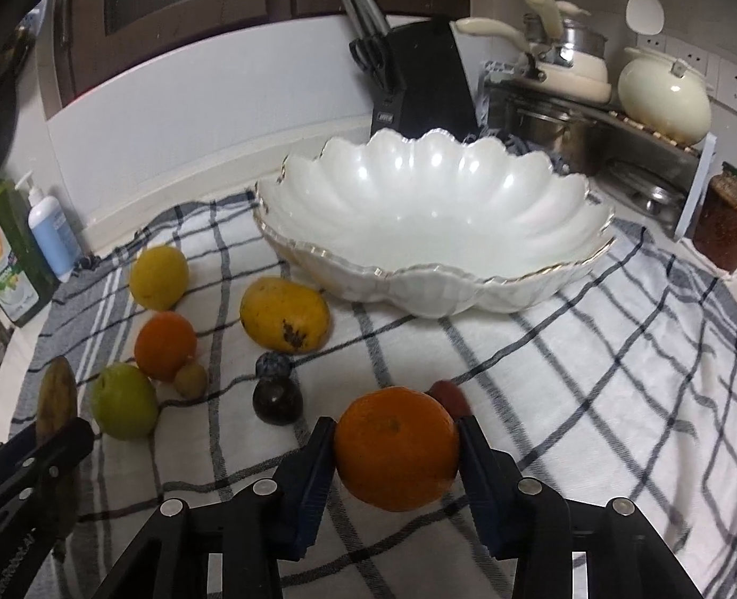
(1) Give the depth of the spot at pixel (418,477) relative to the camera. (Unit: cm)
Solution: approximately 8.9 cm
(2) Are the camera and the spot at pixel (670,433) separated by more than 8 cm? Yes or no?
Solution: yes
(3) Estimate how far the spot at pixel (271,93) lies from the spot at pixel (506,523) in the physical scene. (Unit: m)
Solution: approximately 0.548 m
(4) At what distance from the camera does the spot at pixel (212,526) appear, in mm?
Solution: approximately 59 mm
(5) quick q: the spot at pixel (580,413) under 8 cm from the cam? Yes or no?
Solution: no
